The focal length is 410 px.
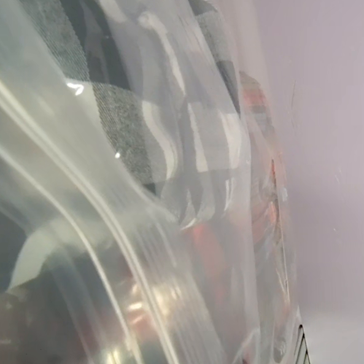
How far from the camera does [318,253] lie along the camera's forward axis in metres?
0.64

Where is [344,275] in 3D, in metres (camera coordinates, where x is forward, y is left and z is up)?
(0.630, -0.258, -0.139)

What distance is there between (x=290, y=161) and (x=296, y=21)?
0.638 feet

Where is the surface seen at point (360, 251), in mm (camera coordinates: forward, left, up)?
(617, -276, -102)

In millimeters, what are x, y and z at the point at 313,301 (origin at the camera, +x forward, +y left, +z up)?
(653, -216, -185)

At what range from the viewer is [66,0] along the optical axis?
17.4cm

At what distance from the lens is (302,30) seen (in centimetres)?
61.9

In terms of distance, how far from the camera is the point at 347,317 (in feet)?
2.08

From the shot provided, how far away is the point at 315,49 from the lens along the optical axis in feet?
2.02

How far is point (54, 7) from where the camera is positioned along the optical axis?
0.17 metres

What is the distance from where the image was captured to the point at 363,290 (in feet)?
2.04

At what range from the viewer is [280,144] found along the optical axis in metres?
0.65

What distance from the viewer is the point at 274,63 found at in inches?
25.22
